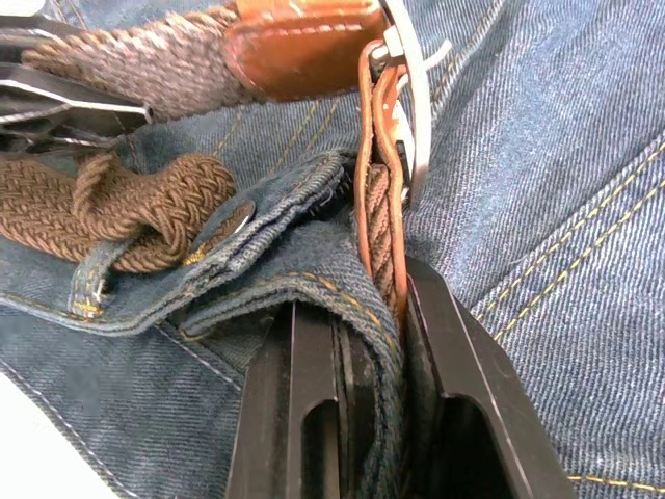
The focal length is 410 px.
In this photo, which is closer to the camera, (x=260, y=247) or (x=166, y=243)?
(x=260, y=247)

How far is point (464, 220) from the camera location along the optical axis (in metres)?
0.10

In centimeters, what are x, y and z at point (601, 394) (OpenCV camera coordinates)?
(5.5, 3.0, 8.4)

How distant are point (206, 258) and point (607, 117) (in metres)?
0.11

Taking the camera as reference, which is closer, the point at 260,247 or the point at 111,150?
the point at 260,247

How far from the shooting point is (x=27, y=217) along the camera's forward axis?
12.8 centimetres

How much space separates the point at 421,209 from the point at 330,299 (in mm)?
50

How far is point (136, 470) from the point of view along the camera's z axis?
9.8cm

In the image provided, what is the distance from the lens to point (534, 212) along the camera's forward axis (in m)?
0.10

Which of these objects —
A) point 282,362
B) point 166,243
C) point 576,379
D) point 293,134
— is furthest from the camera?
point 293,134

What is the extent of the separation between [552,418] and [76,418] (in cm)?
12.0

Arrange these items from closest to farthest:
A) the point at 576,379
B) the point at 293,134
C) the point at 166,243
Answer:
the point at 576,379, the point at 166,243, the point at 293,134

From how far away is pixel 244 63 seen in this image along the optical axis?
0.10 meters

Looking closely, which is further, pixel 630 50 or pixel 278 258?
pixel 630 50

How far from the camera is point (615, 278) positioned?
0.304 ft

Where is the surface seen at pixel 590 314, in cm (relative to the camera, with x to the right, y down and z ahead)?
(5.8, 1.5, 9.1)

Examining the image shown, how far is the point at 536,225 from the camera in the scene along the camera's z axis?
0.10 m

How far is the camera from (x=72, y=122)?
10.7cm

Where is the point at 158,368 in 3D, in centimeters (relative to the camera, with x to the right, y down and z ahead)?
(-4.7, 3.3, 11.0)

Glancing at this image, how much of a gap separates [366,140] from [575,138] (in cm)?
6.8

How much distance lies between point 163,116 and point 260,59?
0.04 meters

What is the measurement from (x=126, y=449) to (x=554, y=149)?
5.33 inches

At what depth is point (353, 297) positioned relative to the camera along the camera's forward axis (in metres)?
0.07
